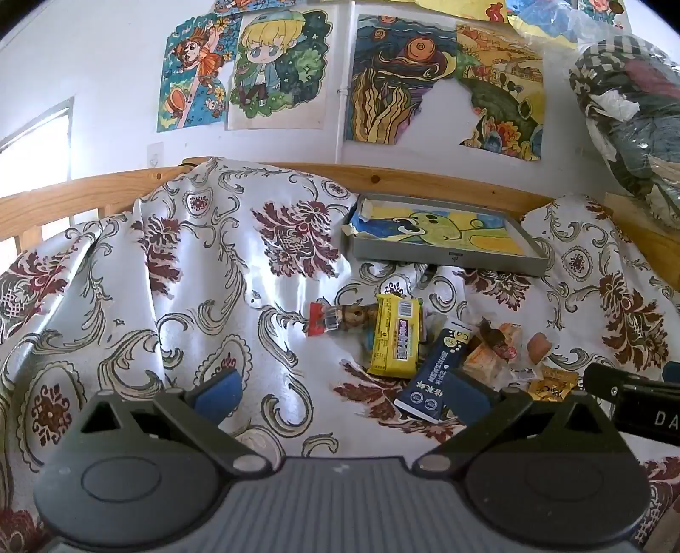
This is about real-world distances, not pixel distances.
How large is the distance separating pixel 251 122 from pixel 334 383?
2.316 feet

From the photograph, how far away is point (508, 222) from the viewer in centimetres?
64.1

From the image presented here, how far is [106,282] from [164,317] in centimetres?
7.5

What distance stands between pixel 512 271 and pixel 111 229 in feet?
2.00

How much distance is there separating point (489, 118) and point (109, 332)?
861 millimetres

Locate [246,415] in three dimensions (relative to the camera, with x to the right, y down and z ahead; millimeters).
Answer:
(-74, 92, 223)

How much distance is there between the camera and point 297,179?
0.56 m

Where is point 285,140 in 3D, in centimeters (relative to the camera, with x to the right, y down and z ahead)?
(-14.5, -39.0, 71.7)

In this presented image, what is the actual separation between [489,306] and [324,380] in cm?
28.1

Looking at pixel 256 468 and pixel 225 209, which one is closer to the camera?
pixel 256 468

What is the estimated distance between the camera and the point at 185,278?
35.0cm

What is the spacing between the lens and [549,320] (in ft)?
1.38

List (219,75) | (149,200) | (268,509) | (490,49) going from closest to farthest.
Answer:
(268,509) < (149,200) < (490,49) < (219,75)

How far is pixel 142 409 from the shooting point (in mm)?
71

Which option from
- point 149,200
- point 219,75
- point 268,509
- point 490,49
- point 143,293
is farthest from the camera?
point 219,75

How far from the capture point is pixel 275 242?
0.46 meters

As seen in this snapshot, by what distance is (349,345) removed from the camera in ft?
1.21

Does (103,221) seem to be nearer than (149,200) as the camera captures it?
Yes

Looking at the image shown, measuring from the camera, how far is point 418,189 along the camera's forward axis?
67.6 centimetres

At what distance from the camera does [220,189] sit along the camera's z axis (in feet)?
1.53

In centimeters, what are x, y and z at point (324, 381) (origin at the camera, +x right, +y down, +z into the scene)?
(-1.8, 8.2, 29.4)

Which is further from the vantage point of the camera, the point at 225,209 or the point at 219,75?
the point at 219,75

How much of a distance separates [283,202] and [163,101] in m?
0.61
